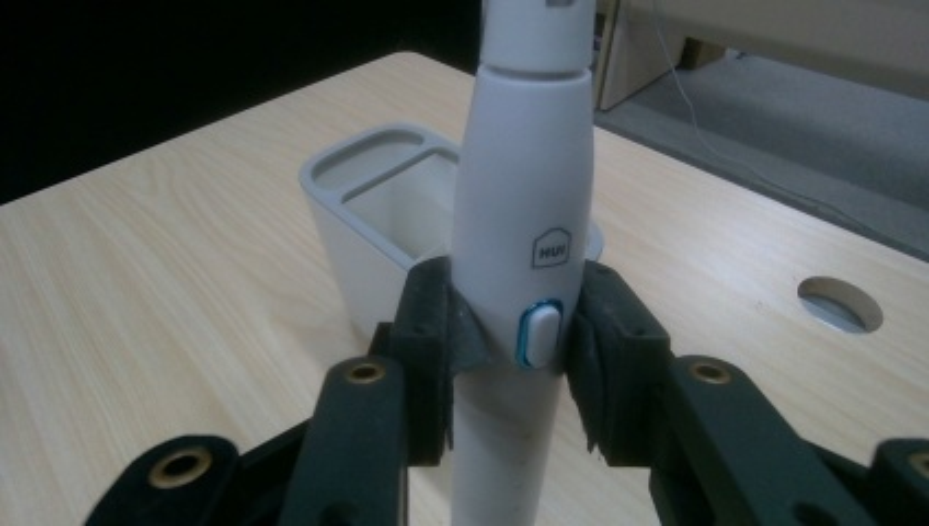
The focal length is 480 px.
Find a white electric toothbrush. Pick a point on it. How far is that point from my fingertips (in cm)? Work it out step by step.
Where the fingertips would meet: at (500, 299), depth: about 11.2 cm
White electric toothbrush: at (526, 147), depth: about 7.4 cm
Ahead = object depth - fingertip depth = 7.4 - 11.2 = -3.8 cm
Right of the fingertips: about 0.1 cm
Down from the fingertips: about -2.6 cm
Total distance = sqrt(ahead^2 + right^2 + down^2) = sqrt((-3.8)^2 + 0.1^2 + (-2.6)^2) = 4.6 cm
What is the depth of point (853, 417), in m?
0.268
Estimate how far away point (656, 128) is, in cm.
176.6
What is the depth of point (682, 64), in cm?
210.7
